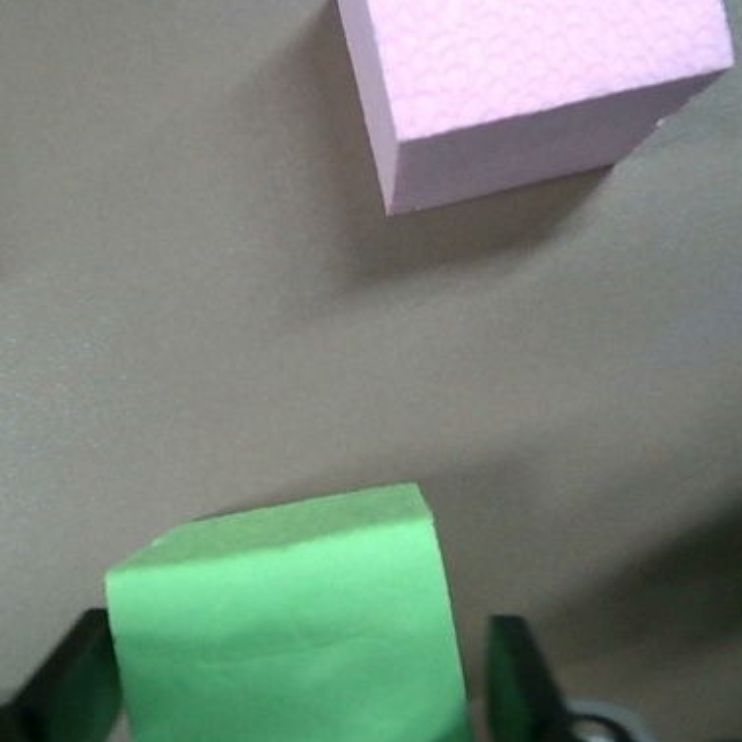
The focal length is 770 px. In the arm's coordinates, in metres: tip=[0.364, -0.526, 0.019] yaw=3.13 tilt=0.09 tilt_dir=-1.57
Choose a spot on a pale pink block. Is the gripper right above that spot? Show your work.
Pale pink block: pixel (528, 32)
Where the gripper would land: (304, 665)
Error right in the image: about 0.043 m
Error up in the image: about 0.121 m
Image right, in the arm's axes = (cos(yaw), sin(yaw)) = (cos(3.13), sin(3.13)) = (-1.000, 0.012)
Image up, in the arm's axes = (-sin(yaw), cos(yaw)) = (-0.012, -1.000)
Move = error right * image right + error up * image up = 0.043 * (-1.000, 0.012) + 0.121 * (-0.012, -1.000) = (-0.044, -0.120) m
Target = tip + move = (0.364, -0.526) + (-0.044, -0.120) = (0.320, -0.646) m
Length of the move = sqrt((-0.044)^2 + (-0.120)^2) = 0.128 m
Lined up (within 0.02 m)? 0.128 >= 0.02, so no
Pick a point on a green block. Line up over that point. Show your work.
Green block: pixel (292, 678)
Where the gripper would land: (304, 665)
Error right in the image: about 0.000 m
Error up in the image: about 0.009 m
Image right, in the arm's axes = (cos(yaw), sin(yaw)) = (cos(3.13), sin(3.13)) = (-1.000, 0.012)
Image up, in the arm's axes = (-sin(yaw), cos(yaw)) = (-0.012, -1.000)
Move = error right * image right + error up * image up = 0.000 * (-1.000, 0.012) + 0.009 * (-0.012, -1.000) = (0.000, -0.009) m
Target = tip + move = (0.364, -0.526) + (0.000, -0.009) = (0.364, -0.535) m
Length of the move = sqrt(0.000^2 + (-0.009)^2) = 0.009 m
Lined up already (within 0.02 m)? 0.009 < 0.02, so yes
